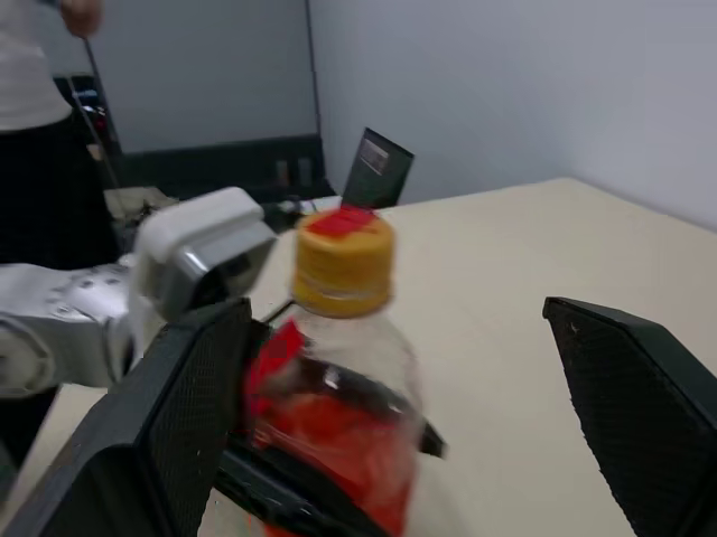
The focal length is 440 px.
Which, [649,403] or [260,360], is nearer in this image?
[649,403]

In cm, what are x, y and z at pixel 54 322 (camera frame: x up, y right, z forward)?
(-2.7, -15.6, 22.7)

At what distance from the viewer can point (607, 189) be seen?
0.742 meters

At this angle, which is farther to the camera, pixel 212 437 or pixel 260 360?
pixel 260 360

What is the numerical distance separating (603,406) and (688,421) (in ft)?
0.065

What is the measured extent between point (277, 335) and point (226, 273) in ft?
0.098

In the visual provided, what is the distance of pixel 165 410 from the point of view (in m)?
0.061

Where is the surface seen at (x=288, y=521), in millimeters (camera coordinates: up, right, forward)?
(-74, -19, 128)

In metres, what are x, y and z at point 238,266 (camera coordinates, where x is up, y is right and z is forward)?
(0.001, -0.040, 0.154)

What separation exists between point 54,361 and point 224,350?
8.18 inches

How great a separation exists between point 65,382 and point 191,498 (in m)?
0.224

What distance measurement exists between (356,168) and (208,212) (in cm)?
91.9

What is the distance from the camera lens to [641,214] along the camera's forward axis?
0.650m

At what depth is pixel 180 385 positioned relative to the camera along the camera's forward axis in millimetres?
66

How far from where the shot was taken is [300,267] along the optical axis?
0.128 meters

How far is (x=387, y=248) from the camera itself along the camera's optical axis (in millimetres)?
125

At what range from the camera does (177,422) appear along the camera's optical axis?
0.214 feet

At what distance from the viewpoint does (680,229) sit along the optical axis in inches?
23.39

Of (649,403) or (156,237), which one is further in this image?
(156,237)

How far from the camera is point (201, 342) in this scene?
75mm
